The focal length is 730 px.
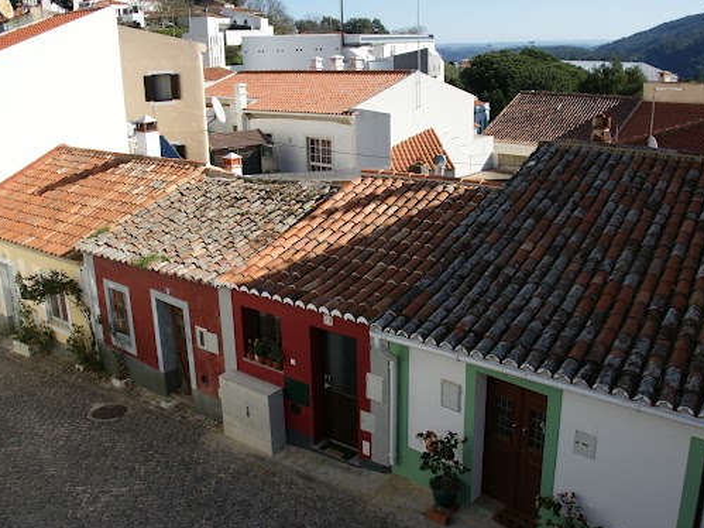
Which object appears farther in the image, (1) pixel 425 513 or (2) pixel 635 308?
(1) pixel 425 513

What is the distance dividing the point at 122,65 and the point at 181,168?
29.7 ft

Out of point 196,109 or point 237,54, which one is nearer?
point 196,109

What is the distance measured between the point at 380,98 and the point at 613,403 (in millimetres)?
20322

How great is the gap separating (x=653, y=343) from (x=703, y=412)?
124 cm

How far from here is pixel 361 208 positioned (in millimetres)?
14101

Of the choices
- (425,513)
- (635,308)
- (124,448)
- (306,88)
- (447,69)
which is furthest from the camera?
(447,69)

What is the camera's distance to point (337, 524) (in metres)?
11.0

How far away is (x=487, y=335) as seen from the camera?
9.65 m

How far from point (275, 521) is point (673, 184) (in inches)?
315

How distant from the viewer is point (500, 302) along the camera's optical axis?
10214 mm

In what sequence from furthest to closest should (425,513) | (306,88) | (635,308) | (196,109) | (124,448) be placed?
(306,88) > (196,109) > (124,448) > (425,513) > (635,308)

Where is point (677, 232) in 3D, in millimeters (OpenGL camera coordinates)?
(4588, 450, -10548)

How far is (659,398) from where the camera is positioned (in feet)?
26.5

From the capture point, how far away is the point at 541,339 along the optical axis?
9.33 m

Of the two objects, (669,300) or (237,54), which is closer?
(669,300)

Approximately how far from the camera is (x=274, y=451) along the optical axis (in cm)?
1296

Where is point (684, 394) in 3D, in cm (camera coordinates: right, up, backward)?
(357, -140, -805)

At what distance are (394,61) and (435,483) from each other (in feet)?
116

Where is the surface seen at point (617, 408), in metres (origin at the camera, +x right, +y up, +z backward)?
(3.18, -1.74, -8.99)

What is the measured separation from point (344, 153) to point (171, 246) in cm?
1375

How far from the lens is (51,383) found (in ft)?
52.6

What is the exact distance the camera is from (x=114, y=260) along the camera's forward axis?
14354 millimetres
